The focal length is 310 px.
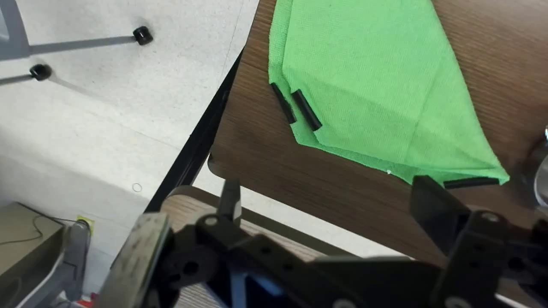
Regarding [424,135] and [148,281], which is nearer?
[148,281]

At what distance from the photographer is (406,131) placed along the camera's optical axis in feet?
1.078

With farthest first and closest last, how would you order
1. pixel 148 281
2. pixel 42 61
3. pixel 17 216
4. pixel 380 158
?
1. pixel 17 216
2. pixel 42 61
3. pixel 380 158
4. pixel 148 281

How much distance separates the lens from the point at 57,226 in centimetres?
136.7

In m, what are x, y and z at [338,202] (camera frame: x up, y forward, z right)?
(-0.057, 0.373, 0.078)

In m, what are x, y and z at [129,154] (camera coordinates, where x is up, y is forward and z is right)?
(0.000, 1.192, -0.544)

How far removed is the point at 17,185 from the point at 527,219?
1.707 metres

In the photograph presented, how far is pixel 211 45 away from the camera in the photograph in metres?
0.994

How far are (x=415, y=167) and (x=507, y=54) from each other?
0.440 ft

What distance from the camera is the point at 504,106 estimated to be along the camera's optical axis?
31.0cm

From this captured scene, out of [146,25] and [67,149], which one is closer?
[146,25]

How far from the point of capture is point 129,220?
131.5 centimetres

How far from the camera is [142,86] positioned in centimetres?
107.9

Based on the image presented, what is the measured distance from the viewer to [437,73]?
0.304 metres

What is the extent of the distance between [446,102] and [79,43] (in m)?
0.968

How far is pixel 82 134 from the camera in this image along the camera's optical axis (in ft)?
3.925

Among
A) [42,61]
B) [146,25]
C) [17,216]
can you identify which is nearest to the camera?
[146,25]

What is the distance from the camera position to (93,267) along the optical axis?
1462 millimetres

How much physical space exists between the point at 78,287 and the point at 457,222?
178.0 cm

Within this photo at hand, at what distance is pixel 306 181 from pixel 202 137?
0.436 ft

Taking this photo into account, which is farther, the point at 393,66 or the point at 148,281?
the point at 393,66

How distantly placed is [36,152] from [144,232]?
1.475m

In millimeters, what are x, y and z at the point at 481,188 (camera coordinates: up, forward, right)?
(-36, 341, 226)
